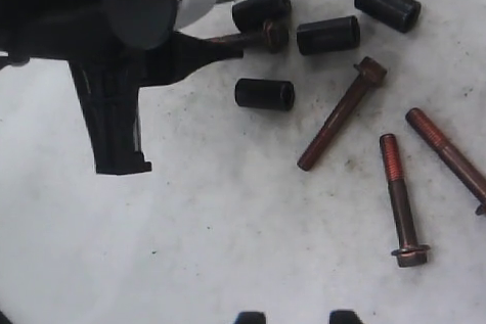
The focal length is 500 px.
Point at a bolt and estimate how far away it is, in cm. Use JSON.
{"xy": [372, 74], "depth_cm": 27.8}
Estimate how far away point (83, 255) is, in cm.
37.4
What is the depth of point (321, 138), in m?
0.29
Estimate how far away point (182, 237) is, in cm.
34.0
